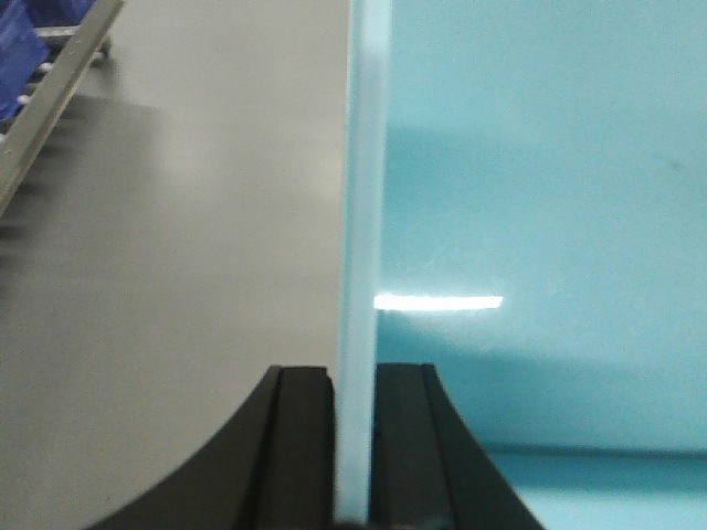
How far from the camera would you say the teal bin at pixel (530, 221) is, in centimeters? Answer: 21.5 centimeters.
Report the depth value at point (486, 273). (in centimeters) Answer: 22.4 centimeters.
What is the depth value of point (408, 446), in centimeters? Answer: 8.2 centimeters.
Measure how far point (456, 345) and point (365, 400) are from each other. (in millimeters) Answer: 168 millimeters.
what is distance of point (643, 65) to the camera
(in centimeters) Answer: 19.3 centimeters.
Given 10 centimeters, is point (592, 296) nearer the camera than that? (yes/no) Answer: No.
